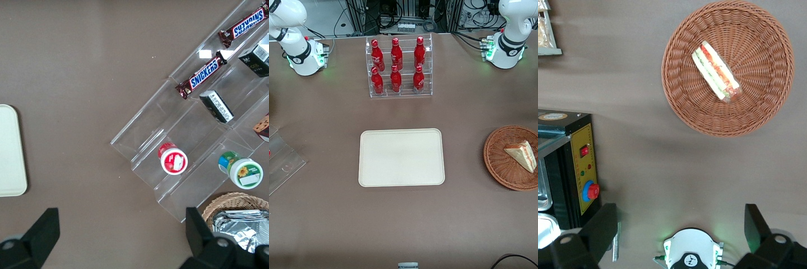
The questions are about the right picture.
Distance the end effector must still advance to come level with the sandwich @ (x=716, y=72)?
Roughly 31.8 cm
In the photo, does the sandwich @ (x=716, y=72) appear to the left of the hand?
No
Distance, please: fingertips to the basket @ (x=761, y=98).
Roughly 43.7 cm
